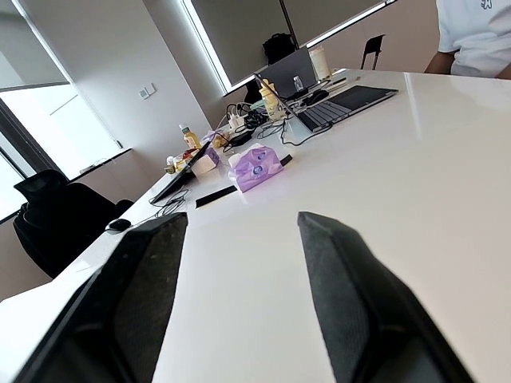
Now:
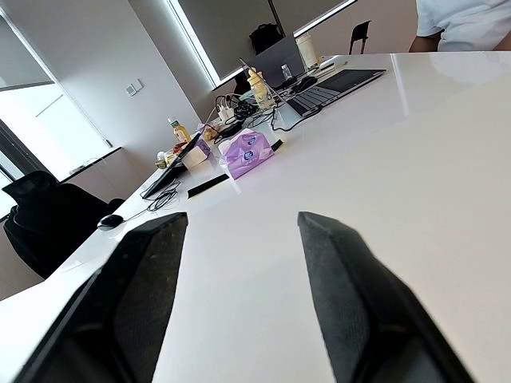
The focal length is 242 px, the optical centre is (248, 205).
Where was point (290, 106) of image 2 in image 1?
[300, 120]
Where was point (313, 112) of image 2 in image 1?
[323, 129]
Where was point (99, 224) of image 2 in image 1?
[107, 228]
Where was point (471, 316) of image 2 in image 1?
[475, 362]
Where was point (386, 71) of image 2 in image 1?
[399, 91]
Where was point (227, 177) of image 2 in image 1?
[236, 189]
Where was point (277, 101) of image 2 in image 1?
[287, 113]
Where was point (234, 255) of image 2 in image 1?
[240, 274]
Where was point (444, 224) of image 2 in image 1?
[453, 262]
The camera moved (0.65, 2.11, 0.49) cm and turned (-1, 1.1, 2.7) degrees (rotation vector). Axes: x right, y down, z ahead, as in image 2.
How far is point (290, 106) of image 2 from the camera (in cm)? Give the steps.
Same point in image 1: (300, 120)
Lens distortion: small
Without the rotation = (300, 120) rotated by (1, -1.1, -2.7) degrees = (291, 113)
Disparity in y = 113 − 106 = 7 px, too small to triangulate
Depth ≈ 89.0 cm
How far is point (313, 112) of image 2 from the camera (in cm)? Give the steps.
Same point in image 1: (323, 129)
Lens distortion: small
Without the rotation = (323, 129) rotated by (1, -1.1, -2.7) degrees = (315, 121)
Disparity in y = 121 − 112 = 9 px, too small to triangulate
Depth ≈ 67.7 cm
